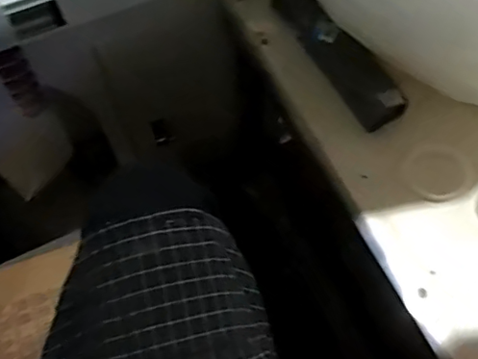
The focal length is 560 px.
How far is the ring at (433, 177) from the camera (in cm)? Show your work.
Endpoints: (401, 172), (474, 172)
Actual span ≈ 7.5 cm
Span in pixels = 474 - 401 = 73 px
Distance from the camera = focal length × actual span / span in pixels = 560 × 7.5 / 73 = 57.5 cm
